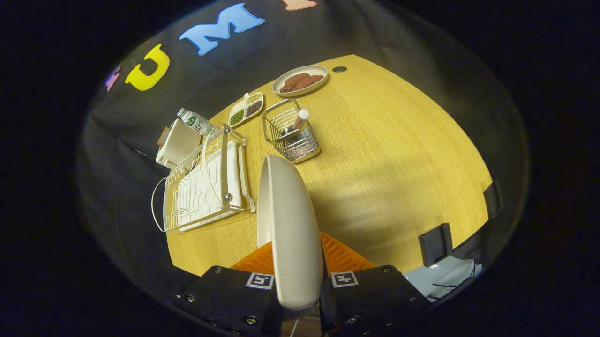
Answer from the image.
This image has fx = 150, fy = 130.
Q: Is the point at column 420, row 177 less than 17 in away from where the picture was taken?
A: Yes
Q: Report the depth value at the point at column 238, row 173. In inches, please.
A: 14 in
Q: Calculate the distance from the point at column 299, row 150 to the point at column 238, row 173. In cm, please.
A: 17 cm
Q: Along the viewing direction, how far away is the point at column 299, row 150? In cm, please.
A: 29 cm
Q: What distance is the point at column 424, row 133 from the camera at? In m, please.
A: 0.23 m
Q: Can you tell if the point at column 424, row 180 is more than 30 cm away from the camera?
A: No
